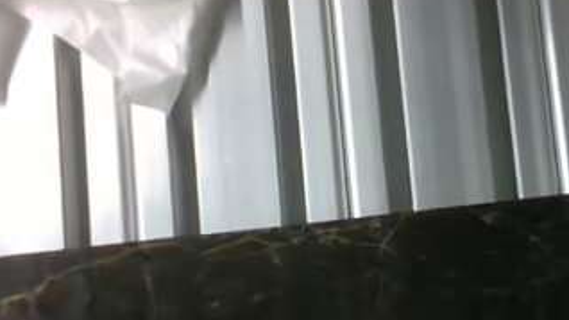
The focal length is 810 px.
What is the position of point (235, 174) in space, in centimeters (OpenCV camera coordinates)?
(-1.8, 0.5, 30.5)

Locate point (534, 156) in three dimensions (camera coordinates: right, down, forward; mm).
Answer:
(92, -2, 292)

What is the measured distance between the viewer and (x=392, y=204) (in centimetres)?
29.5

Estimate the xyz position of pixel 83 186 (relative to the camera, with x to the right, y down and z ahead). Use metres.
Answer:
(-0.074, 0.010, 0.311)

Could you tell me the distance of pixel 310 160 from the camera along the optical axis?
0.992 feet

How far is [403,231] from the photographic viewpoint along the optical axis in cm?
29.1

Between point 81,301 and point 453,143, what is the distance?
147 mm

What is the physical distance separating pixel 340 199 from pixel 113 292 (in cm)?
8.9

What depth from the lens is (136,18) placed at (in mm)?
308

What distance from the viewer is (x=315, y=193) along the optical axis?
0.984 ft

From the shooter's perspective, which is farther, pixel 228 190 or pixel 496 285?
pixel 228 190

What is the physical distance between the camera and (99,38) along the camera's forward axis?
313mm

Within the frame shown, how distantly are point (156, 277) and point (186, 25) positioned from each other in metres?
0.09

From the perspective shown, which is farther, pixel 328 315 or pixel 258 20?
pixel 258 20

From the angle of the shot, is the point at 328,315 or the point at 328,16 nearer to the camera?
the point at 328,315

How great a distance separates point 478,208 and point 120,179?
5.23 inches

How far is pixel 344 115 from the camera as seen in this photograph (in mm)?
304

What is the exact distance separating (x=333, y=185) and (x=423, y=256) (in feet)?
0.14

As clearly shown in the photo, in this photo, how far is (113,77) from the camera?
0.32 meters

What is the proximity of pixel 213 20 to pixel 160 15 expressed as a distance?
0.02 metres

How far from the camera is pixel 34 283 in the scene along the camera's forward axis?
0.30m
